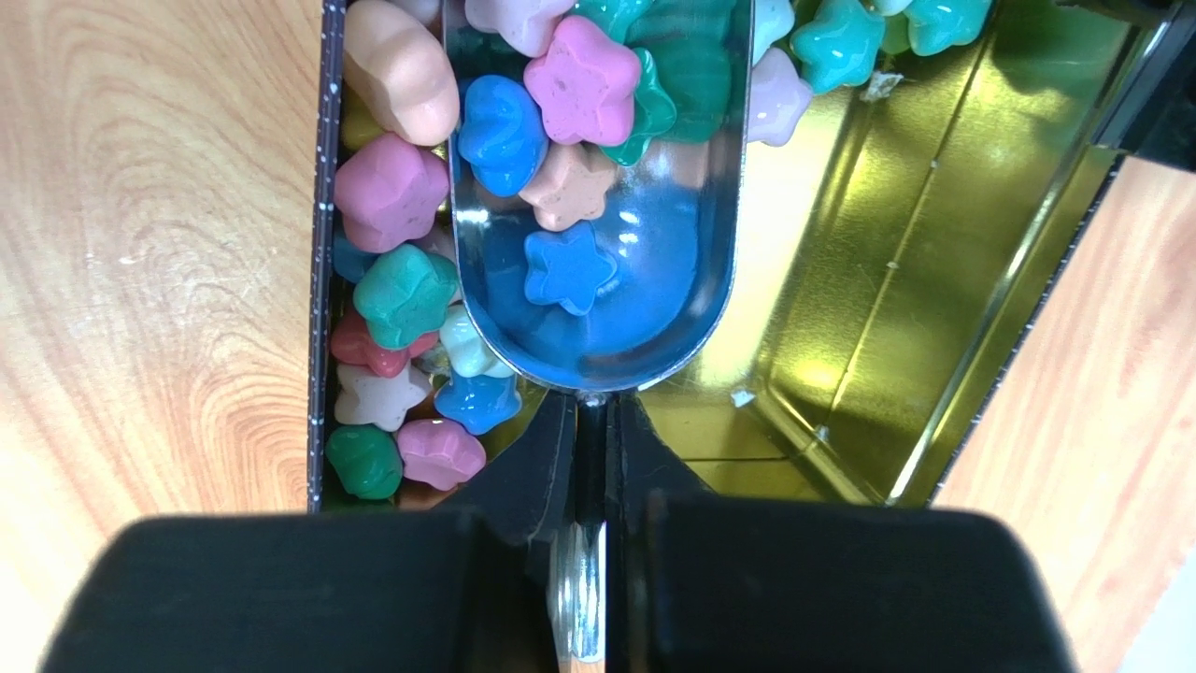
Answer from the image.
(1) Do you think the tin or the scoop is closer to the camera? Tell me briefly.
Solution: Going with the scoop.
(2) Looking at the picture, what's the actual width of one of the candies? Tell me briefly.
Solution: My estimate is 0.8 inches.
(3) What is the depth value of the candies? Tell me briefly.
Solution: About 4.3 inches.
